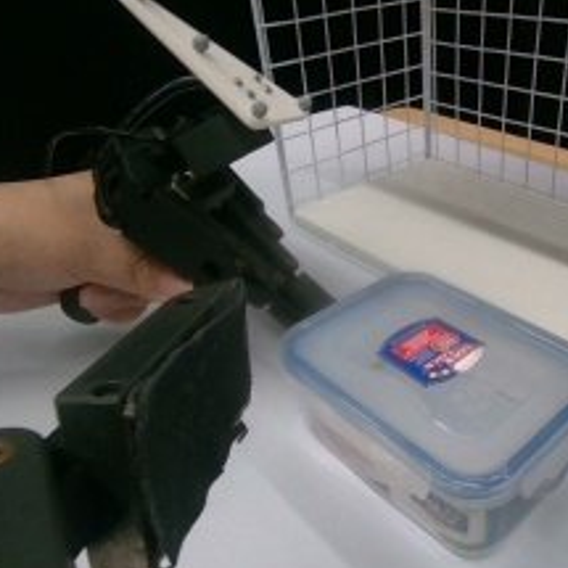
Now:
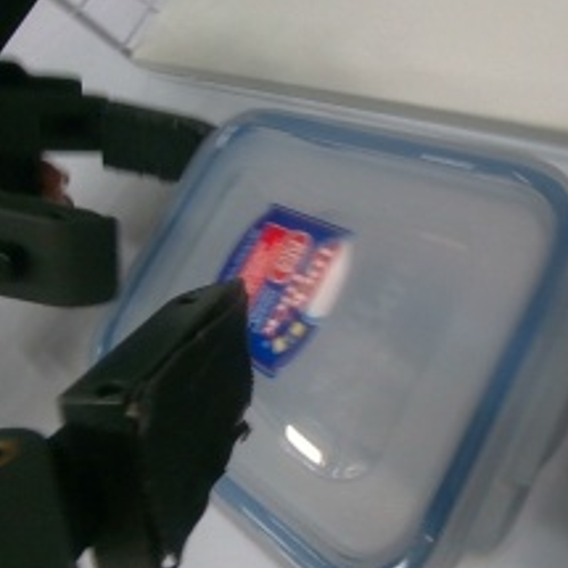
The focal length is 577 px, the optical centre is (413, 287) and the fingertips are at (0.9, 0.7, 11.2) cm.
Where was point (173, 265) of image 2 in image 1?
[353, 322]
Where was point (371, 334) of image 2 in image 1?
[489, 387]
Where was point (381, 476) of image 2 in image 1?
[485, 444]
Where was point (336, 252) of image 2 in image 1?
[474, 348]
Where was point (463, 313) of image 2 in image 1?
[539, 394]
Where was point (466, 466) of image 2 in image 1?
[531, 451]
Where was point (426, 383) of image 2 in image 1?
[515, 414]
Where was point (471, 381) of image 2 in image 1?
[539, 421]
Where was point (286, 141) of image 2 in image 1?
[447, 294]
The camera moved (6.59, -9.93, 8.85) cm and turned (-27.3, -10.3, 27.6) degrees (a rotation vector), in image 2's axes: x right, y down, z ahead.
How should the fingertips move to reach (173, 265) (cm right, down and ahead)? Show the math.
Same point in image 1: (353, 322)
Lens distortion: small
Corrected for the turn = (353, 322) rotated by (27.3, 10.3, -27.6) degrees = (409, 44)
Disparity in x = 409 - 173 = 236 px
Pixels from centre = 409 - 413 = -4 px
Depth = (focal length × move right - pixels from centre × move ahead) / disparity = (577 × 6.59 - (-4) × 8.85) / 236 = (3802.43 - (-35.4)) / 236 = 3837.83 / 236 = 16.3 cm
Right of the camera = (x - centre x) × depth / focal length = (173 - 413) × 16.3 / 577 = -6.8 cm
Down from the camera = (y - centre y) × depth / focal length = (265 - 287) × 16.3 / 577 = -0.6 cm
Offset = (right, down, depth) - fingertips = (-6.8, -0.6, 16.3) - (0.9, 0.7, 11.2) = (-7.7, -1.3, 5.1) cm
Between the fingers? no
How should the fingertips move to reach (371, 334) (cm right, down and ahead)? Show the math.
Same point in image 1: (489, 387)
Lens distortion: small
Corrected for the turn = (489, 387) rotated by (27.3, 10.3, -27.6) degrees = (575, 34)
Disparity in y = 34 - 334 = -300 px
Pixels from centre = 34 - 287 = -253 px
Depth = (focal length × move down - pixels from centre × move ahead) / disparity = (577 × (-9.93) - (-253) × 8.85) / (-300) = (-5729.61 - (-2239.05)) / (-300) = -3490.56 / (-300) = 11.6 cm
Right of the camera = (x - centre x) × depth / focal length = (371 - 413) × 11.6 / 577 = -0.8 cm
Down from the camera = (y - centre y) × depth / focal length = (334 - 287) × 11.6 / 577 = 0.9 cm
Offset = (right, down, depth) - fingertips = (-0.8, 0.9, 11.6) - (0.9, 0.7, 11.2) = (-1.7, 0.2, 0.4) cm
Between the fingers? yes
